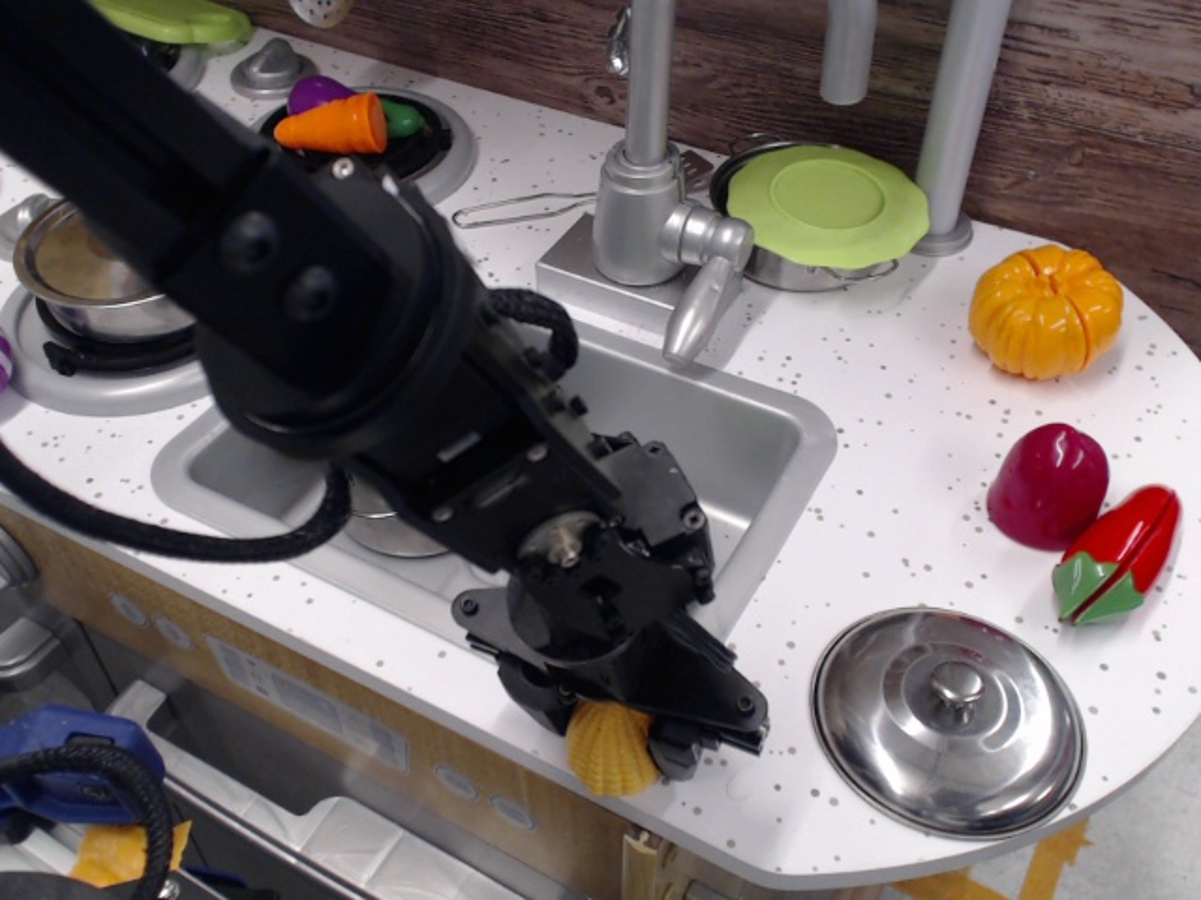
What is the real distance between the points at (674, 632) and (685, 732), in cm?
3.0
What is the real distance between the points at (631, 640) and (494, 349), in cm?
12.2
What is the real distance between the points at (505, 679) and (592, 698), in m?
0.04
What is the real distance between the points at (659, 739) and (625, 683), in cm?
3.3
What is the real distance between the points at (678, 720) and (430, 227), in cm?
20.6
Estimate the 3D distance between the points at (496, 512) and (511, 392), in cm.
2.8
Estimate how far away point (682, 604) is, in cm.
28.7
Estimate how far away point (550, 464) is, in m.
0.22
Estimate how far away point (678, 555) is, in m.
0.28
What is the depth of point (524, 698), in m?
0.37
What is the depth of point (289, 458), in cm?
18.4
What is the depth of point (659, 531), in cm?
27.6
